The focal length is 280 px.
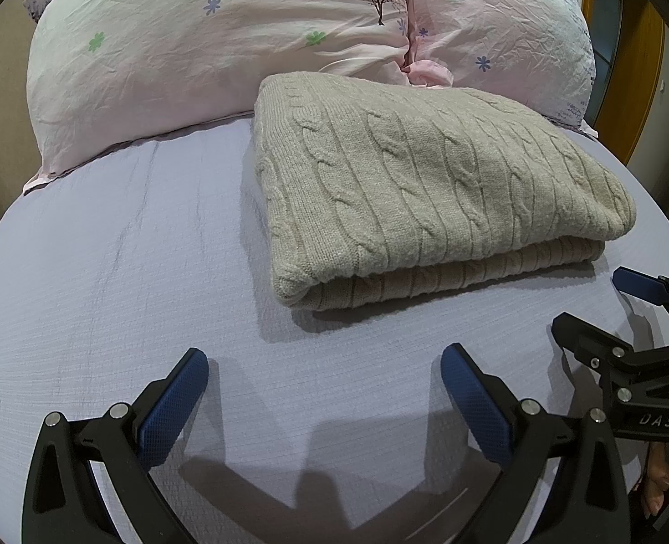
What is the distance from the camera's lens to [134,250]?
0.480 feet

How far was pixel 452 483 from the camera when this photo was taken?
82 millimetres

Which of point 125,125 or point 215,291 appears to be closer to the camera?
point 215,291

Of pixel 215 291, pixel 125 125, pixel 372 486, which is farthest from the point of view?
pixel 125 125

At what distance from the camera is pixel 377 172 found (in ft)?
0.356

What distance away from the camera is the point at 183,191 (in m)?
0.180

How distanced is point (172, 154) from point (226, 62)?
11.0cm

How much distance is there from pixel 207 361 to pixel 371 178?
101 mm

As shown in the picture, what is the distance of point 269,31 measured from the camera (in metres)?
0.203

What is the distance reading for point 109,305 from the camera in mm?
122

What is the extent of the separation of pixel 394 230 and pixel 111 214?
0.684 ft

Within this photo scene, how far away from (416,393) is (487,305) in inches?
2.44

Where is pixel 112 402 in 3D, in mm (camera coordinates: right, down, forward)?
(-104, 62, 92)

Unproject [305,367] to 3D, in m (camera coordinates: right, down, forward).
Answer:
(-0.012, 0.040, 0.112)

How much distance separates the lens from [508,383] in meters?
0.105

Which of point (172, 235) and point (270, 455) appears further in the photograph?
point (172, 235)

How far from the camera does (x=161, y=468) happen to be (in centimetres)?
8.0

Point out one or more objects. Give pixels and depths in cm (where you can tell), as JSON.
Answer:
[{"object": "lilac bed sheet", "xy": [112, 292], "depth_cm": 12.7}, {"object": "beige cable-knit sweater", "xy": [435, 187]}]
